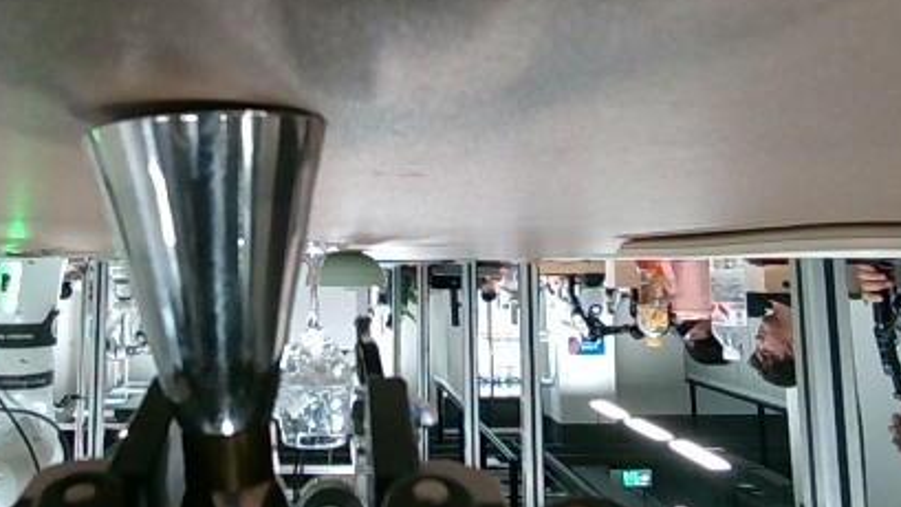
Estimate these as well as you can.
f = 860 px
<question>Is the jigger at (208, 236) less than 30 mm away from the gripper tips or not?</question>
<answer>No</answer>
